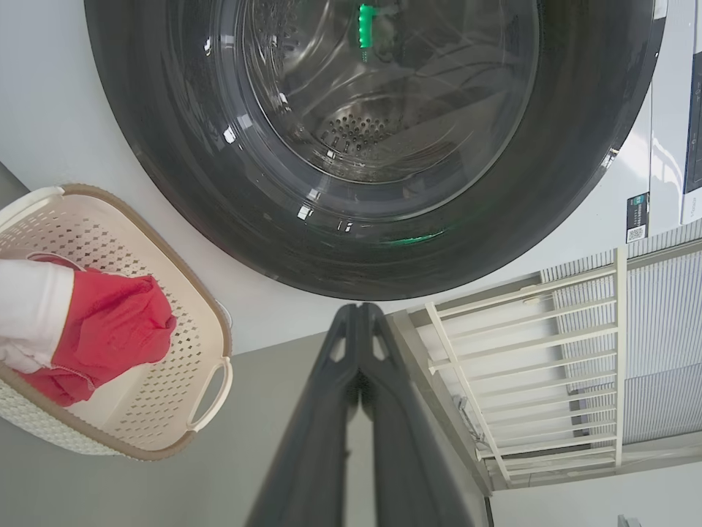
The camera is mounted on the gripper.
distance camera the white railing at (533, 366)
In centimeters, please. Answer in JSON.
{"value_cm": 161.5}
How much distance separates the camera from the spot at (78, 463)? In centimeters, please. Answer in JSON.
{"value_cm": 39.4}
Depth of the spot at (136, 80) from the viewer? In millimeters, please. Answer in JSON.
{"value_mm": 300}
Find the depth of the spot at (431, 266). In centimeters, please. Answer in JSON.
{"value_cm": 40.0}
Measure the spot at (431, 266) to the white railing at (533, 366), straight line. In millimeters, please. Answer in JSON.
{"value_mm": 1500}
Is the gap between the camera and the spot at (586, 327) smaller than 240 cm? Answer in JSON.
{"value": true}
